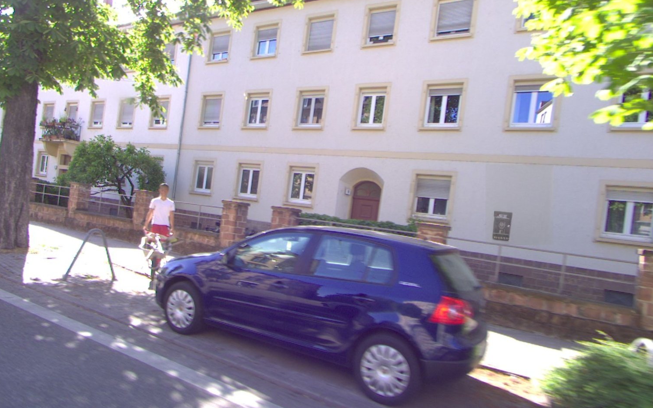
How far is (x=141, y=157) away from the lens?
18.4 m

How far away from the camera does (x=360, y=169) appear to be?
16.2 m

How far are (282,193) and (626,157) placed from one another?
11.5 meters

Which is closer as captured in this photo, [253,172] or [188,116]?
[253,172]

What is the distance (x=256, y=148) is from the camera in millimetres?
18561

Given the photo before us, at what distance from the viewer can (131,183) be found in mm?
20411

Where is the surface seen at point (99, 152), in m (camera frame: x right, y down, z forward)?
(-9.31, -2.06, 17.32)

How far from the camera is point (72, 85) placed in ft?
43.1

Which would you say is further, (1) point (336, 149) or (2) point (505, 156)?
(1) point (336, 149)

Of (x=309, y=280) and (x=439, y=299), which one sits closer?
(x=439, y=299)

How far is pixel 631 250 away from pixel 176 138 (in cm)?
1865

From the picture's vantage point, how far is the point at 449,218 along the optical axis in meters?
14.4

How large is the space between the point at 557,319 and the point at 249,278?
18.4 ft

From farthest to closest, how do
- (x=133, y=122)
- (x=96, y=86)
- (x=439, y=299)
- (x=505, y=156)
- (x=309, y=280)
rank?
(x=133, y=122) → (x=505, y=156) → (x=96, y=86) → (x=309, y=280) → (x=439, y=299)

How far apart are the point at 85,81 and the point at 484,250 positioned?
1210 centimetres

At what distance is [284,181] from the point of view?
1769 cm

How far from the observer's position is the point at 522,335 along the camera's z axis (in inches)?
284

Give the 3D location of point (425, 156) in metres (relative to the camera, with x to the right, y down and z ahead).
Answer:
(3.37, -1.55, 14.99)

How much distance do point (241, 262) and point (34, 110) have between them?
260 inches

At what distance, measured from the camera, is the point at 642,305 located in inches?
272

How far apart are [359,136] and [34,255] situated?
442 inches

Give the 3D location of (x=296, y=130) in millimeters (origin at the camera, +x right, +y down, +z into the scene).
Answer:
(-1251, -2895, 17652)

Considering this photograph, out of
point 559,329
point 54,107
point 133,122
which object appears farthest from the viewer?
point 54,107
